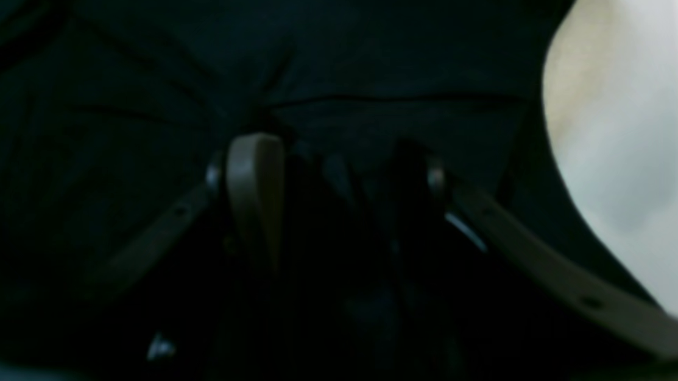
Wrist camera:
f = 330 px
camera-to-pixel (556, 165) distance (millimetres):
130
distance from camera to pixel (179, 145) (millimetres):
131
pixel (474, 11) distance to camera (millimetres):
142
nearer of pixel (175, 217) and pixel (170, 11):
pixel (175, 217)
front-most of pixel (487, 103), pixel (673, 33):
pixel (487, 103)
